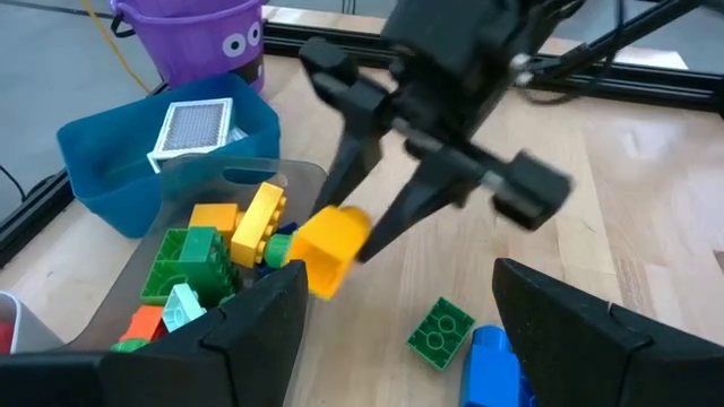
> Can you tell how far the point at column 79, row 92 is from the camera?
~211.9cm
> how far away is the patterned card @ column 195, row 128 from the camera in this shot
~36.6cm
> How far off is the green brick @ column 441, row 331 from whoever took this picture?
~27.2cm
> camera to the point at column 183, row 218 longer than camera to the point at column 379, row 101? Answer yes or no.
yes
